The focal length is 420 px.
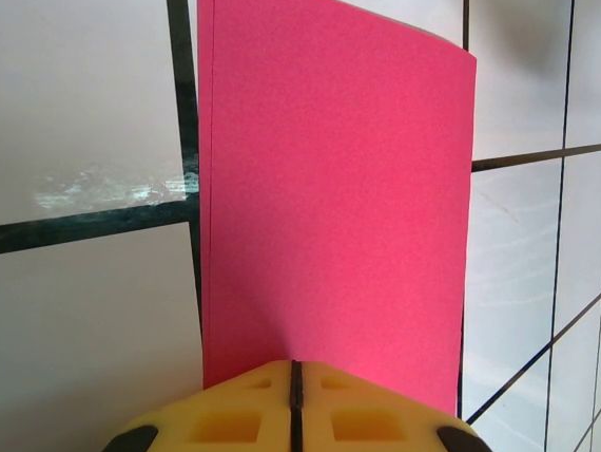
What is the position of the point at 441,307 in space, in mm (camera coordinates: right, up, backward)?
(46, -27, -138)

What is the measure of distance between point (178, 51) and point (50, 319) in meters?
0.048

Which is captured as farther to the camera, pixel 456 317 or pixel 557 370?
pixel 557 370

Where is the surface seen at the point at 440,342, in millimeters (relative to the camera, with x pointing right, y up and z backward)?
(47, -39, -141)

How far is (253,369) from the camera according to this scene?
0.089 metres

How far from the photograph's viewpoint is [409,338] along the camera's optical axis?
128 mm

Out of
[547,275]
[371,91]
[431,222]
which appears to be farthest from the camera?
[547,275]

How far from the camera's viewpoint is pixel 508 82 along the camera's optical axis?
15.7 cm

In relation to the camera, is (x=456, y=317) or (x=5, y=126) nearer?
(x=5, y=126)

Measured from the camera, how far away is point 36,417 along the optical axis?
6.1cm

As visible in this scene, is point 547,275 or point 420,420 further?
point 547,275

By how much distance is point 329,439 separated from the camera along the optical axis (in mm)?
60

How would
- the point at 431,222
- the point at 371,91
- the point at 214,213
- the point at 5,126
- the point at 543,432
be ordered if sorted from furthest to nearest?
the point at 543,432, the point at 431,222, the point at 371,91, the point at 214,213, the point at 5,126

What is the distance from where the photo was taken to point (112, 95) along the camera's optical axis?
0.064m

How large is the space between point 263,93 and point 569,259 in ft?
0.716

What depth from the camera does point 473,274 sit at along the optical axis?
6.04 inches

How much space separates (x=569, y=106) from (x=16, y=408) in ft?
0.796

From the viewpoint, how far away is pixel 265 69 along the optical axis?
83mm

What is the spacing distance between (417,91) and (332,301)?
0.206 ft

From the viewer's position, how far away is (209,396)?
0.239 feet

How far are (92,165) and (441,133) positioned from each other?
0.101 metres

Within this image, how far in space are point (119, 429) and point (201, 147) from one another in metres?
0.051

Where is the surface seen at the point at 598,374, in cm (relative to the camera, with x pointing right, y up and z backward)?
(21.6, -10.8, -30.5)
